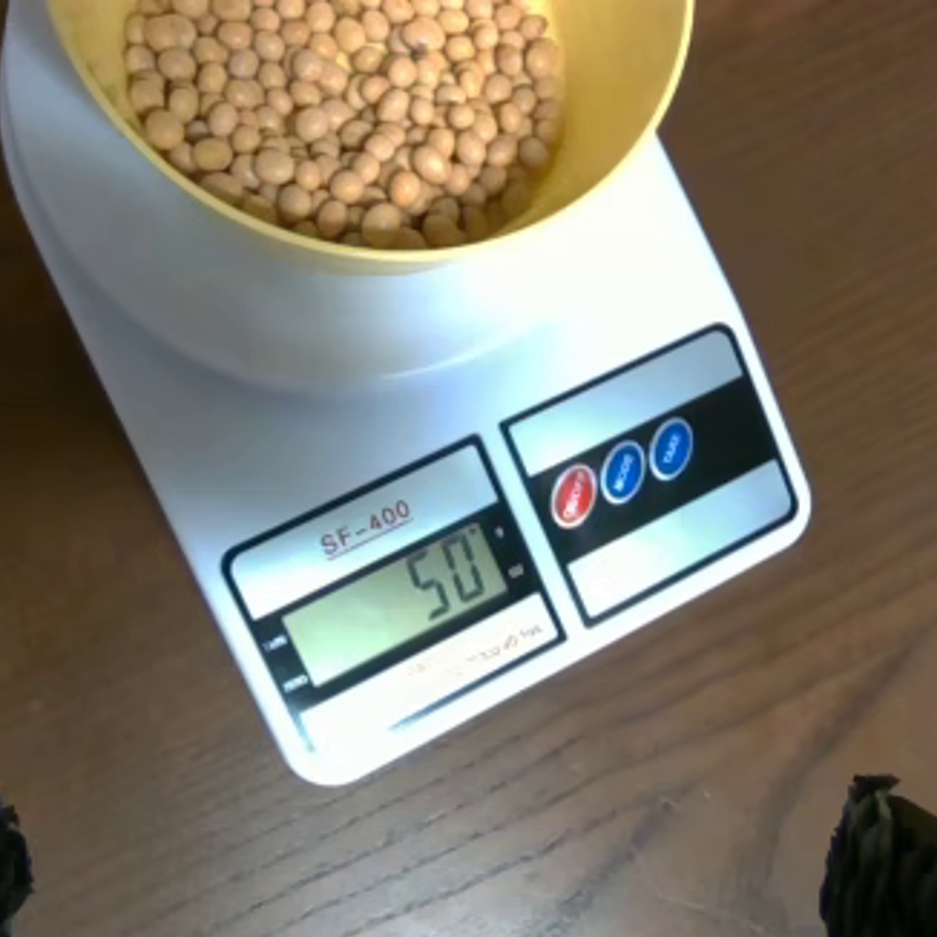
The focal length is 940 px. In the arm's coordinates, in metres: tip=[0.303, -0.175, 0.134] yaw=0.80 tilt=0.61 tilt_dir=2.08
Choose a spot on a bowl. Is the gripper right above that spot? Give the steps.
Bowl: pixel (639, 84)
Going straight down, the gripper lands at: (325, 730)
Offset right in the image ~ 0.055 m
Offset up in the image ~ 0.131 m
Image right, in the arm's axes = (cos(yaw), sin(yaw)) = (cos(0.80), sin(0.80)) = (0.697, 0.717)
Image up, in the arm's axes = (-sin(yaw), cos(yaw)) = (-0.717, 0.697)
Move = offset right * image right + offset up * image up = 0.055 * (0.697, 0.717) + 0.131 * (-0.717, 0.697) = (-0.056, 0.131) m
Target = tip + move = (0.303, -0.175) + (-0.056, 0.131) = (0.247, -0.044) m
Length of the move = sqrt((-0.056)**2 + 0.131**2) = 0.142 m
Lined up (within 0.02 m)? 0.142 >= 0.02, so no
